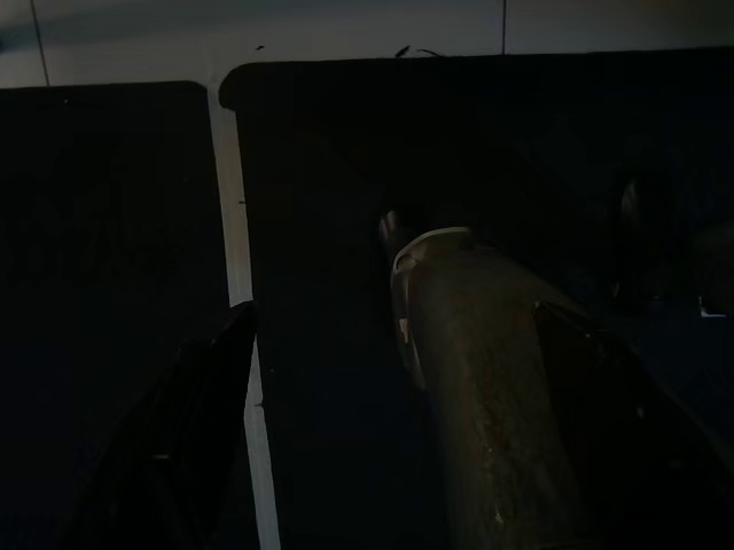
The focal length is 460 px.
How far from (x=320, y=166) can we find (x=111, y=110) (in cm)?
23.1

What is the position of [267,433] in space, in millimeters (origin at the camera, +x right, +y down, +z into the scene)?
(-123, 201, 583)

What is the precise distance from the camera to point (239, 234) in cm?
52.3

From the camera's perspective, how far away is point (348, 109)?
499 millimetres

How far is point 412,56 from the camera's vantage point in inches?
19.46

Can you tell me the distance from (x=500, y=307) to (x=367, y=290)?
40.5 centimetres

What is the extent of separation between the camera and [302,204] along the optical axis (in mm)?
518

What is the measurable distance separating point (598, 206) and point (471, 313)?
1.563 feet

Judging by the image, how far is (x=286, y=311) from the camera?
546 mm

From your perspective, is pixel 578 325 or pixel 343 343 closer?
pixel 578 325

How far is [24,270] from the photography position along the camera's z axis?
1.734 feet

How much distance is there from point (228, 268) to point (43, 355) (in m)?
0.254

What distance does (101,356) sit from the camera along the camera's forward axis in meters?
0.551

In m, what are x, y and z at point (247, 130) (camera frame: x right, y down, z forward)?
(-0.128, -0.158, 0.499)

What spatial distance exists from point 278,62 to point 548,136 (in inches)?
12.31

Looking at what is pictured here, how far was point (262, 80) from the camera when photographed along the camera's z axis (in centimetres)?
48.9

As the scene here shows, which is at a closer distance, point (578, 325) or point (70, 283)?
point (578, 325)

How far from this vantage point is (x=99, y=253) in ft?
1.721

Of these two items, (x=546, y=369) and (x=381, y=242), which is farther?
(x=381, y=242)

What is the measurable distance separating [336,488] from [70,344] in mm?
374

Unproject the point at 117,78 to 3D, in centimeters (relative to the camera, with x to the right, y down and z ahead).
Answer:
(-26.2, -20.9, 48.5)
